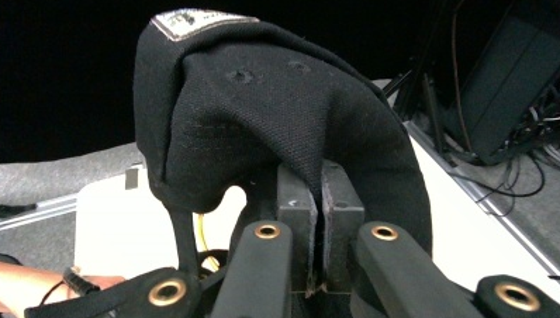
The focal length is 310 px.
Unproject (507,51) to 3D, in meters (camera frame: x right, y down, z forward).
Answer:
(0.846, -0.401, 1.139)

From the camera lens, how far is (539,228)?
1239 mm

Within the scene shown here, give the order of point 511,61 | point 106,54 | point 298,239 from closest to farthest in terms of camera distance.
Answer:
point 298,239, point 106,54, point 511,61

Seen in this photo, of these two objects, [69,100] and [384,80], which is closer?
[69,100]

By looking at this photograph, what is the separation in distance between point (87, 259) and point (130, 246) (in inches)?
2.30

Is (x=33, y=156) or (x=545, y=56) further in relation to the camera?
(x=33, y=156)

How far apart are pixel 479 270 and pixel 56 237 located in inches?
52.78

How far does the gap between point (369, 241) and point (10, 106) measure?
1.297 meters

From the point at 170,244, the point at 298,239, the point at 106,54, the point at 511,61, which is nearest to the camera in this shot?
the point at 298,239

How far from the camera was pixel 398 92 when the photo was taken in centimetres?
150.4

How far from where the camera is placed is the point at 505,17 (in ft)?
3.632

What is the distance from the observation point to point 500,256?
0.436 metres

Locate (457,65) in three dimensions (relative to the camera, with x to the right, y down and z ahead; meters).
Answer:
(0.777, -0.409, 1.335)

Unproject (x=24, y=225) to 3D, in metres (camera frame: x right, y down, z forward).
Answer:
(-0.994, 0.261, 1.171)

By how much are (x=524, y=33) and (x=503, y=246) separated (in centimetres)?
99.9

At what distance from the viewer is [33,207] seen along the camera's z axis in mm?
1214

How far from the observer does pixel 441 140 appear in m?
1.441

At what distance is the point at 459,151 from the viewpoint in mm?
1456

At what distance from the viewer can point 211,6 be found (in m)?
0.979

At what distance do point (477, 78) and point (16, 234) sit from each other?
194.0cm

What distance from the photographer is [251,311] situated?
4.9 cm

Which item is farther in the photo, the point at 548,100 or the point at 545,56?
the point at 548,100

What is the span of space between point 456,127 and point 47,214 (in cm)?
181.6
